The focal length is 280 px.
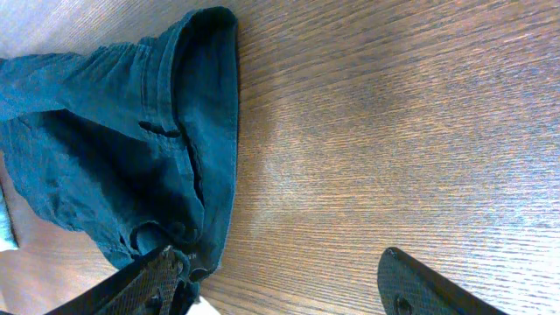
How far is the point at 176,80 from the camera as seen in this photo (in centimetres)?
19.0

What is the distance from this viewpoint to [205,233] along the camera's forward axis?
230 mm

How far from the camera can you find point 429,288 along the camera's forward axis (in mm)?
66

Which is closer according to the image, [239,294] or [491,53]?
[491,53]

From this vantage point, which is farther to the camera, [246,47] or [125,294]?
[246,47]

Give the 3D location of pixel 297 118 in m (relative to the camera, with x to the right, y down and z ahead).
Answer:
(0.013, -0.024, 0.183)

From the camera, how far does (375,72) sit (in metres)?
0.152

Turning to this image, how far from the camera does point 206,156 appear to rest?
209 millimetres

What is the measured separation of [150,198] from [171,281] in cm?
18.5

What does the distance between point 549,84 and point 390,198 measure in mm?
84

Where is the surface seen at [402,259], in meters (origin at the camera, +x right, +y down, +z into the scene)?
(0.036, 0.029, 0.080)

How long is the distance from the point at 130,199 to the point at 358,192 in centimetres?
20.0

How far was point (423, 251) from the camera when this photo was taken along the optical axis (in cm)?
15.5

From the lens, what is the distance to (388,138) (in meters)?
0.155

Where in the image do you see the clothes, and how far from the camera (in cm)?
(115, 139), 28.3 cm

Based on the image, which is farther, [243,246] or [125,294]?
[243,246]

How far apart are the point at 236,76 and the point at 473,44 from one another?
136 mm

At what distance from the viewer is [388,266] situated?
3.45 inches
